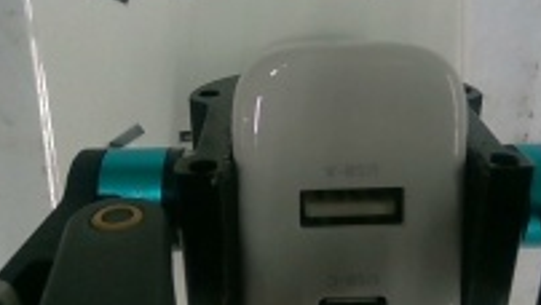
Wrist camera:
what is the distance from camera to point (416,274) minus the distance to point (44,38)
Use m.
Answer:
-0.022m
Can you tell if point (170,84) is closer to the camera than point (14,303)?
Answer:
no
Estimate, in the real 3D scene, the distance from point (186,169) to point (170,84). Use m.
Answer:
0.037m
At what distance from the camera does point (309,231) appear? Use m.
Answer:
0.087m
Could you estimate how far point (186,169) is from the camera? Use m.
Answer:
0.081m
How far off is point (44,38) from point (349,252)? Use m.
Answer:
0.070m
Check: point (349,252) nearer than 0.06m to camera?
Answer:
no
